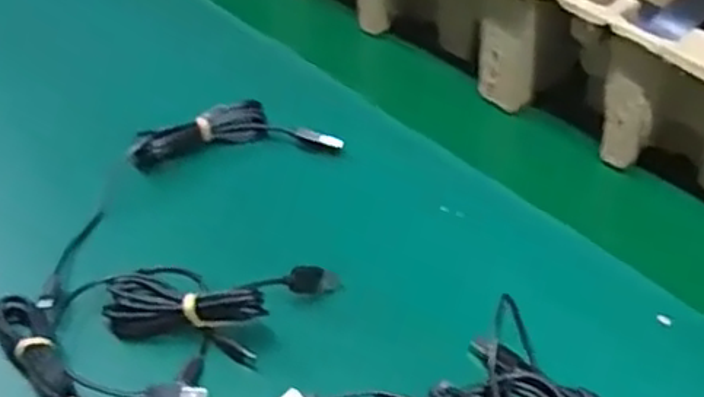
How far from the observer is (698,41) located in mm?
519

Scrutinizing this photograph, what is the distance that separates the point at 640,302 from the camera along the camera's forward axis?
50.5cm

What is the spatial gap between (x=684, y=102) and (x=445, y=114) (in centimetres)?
17.4

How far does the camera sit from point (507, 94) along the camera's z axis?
0.644 metres

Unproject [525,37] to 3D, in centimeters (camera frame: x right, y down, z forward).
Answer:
(11.7, -10.6, 59.9)

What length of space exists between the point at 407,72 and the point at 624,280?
265 millimetres

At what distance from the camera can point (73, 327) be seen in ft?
1.614

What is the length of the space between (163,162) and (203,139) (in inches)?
1.21

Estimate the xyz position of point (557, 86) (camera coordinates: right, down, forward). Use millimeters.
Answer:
(146, -77, 627)

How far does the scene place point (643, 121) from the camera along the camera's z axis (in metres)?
0.567

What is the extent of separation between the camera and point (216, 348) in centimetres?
48.2

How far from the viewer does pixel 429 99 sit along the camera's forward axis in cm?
68.3

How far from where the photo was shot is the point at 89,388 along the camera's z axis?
44.5cm

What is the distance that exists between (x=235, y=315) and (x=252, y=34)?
0.271 meters

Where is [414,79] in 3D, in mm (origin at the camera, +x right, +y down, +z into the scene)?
(50, -90, 696)

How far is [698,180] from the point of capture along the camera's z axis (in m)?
0.588

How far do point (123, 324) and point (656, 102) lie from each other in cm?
36.7
